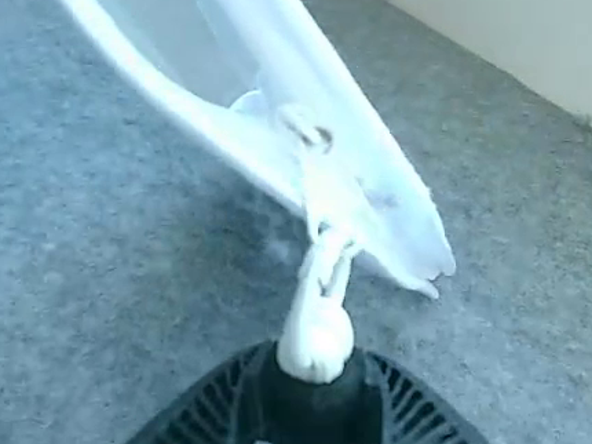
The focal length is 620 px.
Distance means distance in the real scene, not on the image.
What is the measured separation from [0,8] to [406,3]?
335 mm

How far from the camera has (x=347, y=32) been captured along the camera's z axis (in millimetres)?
518

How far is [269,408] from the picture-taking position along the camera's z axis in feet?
0.37

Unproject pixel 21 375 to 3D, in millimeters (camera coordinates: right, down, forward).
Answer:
(-97, 55, 229)

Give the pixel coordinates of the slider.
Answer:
(303,126)

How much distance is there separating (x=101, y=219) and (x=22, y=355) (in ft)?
0.27

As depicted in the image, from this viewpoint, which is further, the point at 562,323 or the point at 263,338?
the point at 562,323

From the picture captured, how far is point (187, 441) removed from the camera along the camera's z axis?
0.314 ft

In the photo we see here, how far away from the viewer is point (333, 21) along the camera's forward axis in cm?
53.1

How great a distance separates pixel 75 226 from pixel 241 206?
79 millimetres

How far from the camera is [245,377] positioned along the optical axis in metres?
0.12

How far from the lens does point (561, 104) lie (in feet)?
1.59

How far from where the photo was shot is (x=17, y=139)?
335mm

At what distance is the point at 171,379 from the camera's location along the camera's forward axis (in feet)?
0.77

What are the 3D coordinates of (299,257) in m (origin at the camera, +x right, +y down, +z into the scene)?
(0.002, 0.017, 0.301)

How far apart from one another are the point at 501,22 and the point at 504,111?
9.1 cm

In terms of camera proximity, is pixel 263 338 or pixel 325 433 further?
pixel 263 338
